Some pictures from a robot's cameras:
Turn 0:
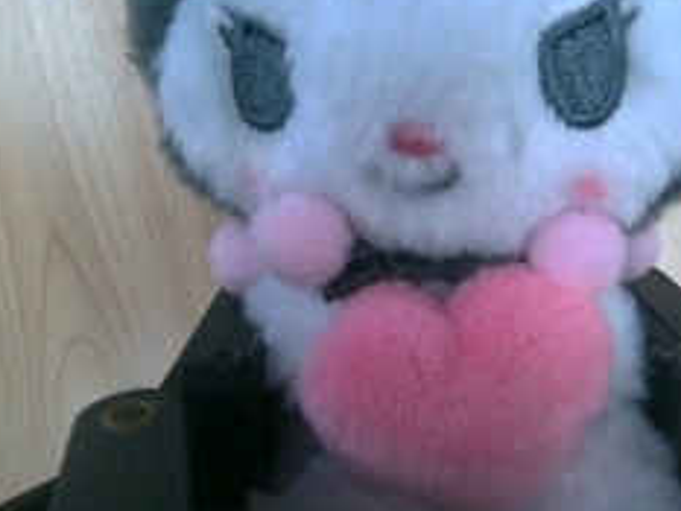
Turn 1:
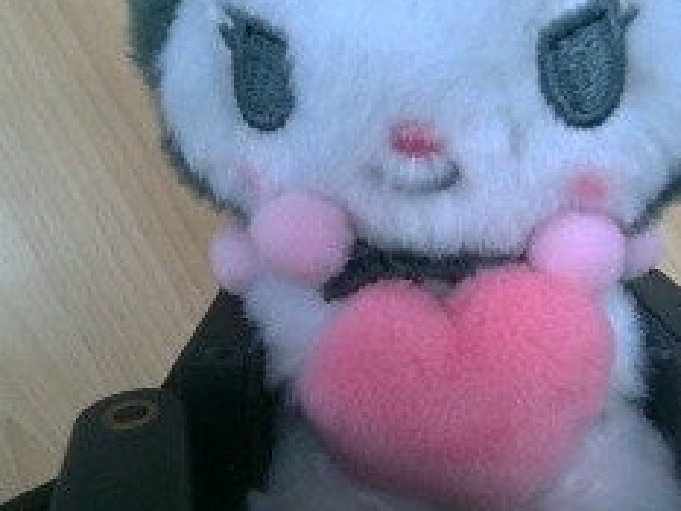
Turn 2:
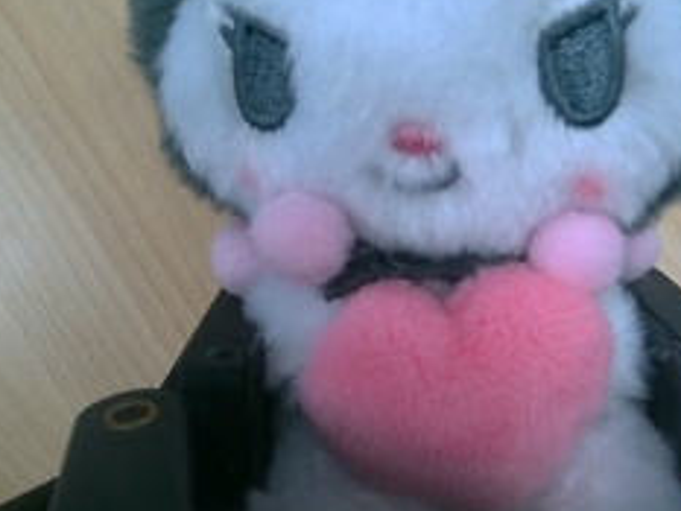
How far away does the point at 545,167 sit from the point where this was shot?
approximately 62 mm
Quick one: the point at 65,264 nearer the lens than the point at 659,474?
no
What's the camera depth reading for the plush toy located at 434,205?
approximately 64 mm
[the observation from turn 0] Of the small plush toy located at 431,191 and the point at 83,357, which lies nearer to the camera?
the small plush toy located at 431,191
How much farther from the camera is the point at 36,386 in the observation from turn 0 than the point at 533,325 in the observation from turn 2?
124 mm
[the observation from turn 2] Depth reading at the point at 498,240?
approximately 65 mm
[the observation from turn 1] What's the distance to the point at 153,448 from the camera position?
approximately 64 mm
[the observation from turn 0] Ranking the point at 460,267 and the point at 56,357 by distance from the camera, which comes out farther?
the point at 56,357
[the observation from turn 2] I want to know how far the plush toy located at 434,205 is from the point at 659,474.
approximately 40 mm
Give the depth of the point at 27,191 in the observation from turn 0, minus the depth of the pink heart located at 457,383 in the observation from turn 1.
115 mm
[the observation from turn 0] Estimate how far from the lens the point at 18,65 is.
approximately 172 mm
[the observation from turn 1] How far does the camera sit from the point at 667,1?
approximately 58 mm
